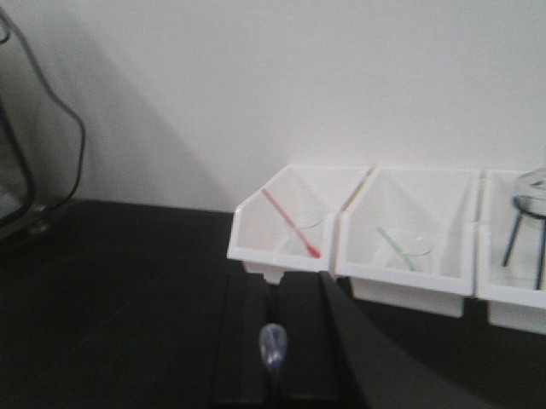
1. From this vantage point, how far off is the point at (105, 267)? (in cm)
roughly 73.5 cm
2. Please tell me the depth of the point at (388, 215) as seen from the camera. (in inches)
roughly 26.6 in
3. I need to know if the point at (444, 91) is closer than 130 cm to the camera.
yes
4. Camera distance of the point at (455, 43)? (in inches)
roughly 22.2 in
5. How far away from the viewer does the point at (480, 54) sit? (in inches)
roughly 21.9 in
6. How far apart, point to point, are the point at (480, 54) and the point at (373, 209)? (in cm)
roughly 25.0 cm
